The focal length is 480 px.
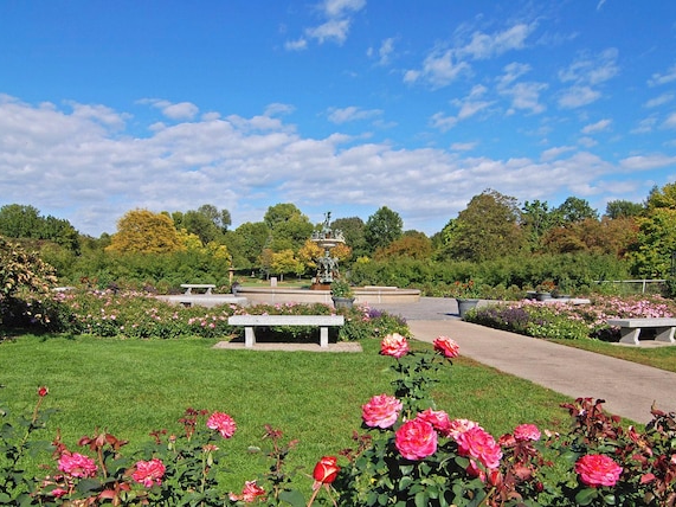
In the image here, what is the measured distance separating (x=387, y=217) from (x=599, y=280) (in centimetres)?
3506

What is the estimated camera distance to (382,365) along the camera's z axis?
701 cm

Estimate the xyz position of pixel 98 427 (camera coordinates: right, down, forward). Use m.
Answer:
(-2.10, 1.53, 4.21)

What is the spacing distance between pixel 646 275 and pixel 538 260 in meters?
11.0

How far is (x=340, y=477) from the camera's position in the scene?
2.13m

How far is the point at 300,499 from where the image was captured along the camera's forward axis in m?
1.57

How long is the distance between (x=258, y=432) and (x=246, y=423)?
10.8 inches

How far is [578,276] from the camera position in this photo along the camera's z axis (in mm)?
21940

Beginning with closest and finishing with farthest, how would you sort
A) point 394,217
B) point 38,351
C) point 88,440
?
point 88,440 → point 38,351 → point 394,217

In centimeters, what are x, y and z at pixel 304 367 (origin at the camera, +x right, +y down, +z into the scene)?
(-46, 159, 672)

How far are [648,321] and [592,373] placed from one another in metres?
3.66

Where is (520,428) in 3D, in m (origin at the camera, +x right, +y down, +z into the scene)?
(0.71, 0.69, 1.91)

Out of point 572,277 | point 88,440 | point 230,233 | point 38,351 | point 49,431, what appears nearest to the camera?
point 88,440

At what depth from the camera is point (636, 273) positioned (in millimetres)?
30905

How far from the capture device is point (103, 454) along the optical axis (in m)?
1.90

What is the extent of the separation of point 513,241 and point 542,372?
25847 millimetres

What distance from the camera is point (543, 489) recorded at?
181 cm

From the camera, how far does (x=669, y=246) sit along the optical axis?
29.2 meters

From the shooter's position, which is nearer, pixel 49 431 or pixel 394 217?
pixel 49 431

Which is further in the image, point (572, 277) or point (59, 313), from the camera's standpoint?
point (572, 277)

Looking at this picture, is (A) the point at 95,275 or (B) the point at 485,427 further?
(A) the point at 95,275

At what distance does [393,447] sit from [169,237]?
135 ft

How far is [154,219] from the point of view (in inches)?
1555
